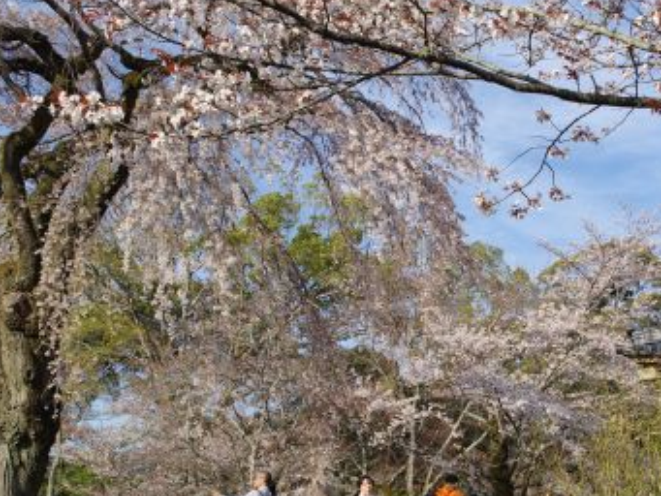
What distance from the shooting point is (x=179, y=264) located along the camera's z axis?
15.4 m

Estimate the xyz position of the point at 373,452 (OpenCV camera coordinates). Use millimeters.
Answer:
(1186, 5647, 29919)

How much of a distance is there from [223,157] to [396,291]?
6230mm

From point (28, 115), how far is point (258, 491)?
6573mm

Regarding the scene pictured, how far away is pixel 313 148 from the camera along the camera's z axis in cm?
1697

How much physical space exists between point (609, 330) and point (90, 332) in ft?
48.9

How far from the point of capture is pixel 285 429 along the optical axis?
23.8 metres

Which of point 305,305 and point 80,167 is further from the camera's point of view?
point 305,305

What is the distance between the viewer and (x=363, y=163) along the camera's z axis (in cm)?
1599

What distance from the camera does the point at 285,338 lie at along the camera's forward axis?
1864cm

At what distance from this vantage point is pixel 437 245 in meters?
16.7

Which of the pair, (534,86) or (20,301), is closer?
(534,86)

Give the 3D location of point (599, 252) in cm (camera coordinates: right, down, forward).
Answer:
(658, 12, 2603)

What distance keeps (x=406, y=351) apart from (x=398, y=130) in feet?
24.6

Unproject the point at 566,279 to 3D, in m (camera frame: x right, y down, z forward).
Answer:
(5.83, 0.79, 26.34)

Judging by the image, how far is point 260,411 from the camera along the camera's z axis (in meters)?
23.6

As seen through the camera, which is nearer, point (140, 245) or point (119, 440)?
point (140, 245)

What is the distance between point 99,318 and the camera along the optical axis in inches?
1179

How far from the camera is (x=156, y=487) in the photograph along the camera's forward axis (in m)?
23.6

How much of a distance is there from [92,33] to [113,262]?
43.2 ft

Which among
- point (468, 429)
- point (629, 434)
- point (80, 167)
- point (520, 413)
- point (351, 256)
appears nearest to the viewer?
point (629, 434)

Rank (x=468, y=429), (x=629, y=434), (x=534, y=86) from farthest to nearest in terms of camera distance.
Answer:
(x=468, y=429) → (x=629, y=434) → (x=534, y=86)

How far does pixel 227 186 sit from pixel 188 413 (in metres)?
8.78
